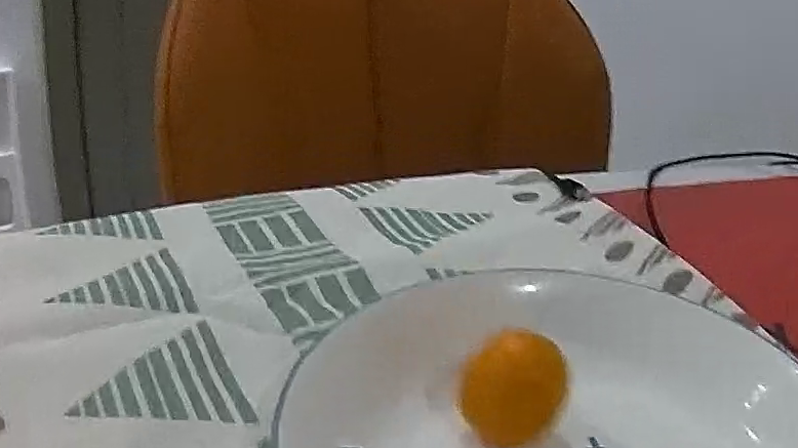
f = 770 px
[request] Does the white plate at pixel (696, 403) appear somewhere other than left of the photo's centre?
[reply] Yes.
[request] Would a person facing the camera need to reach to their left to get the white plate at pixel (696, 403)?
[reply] Yes.
